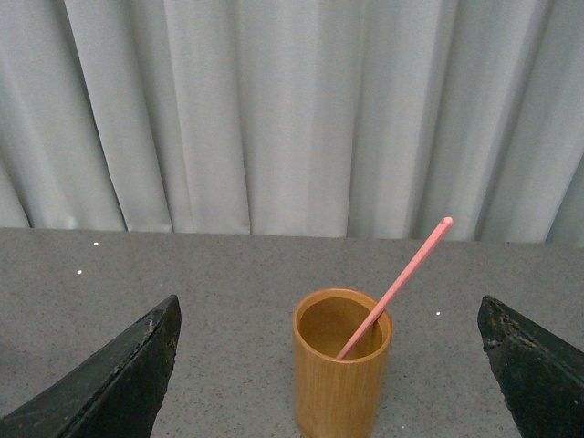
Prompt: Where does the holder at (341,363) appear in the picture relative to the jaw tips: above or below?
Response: below

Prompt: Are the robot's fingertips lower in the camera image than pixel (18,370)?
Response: no

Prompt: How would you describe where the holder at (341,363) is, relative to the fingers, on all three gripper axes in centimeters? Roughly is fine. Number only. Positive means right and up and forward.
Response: +3, -16, +11

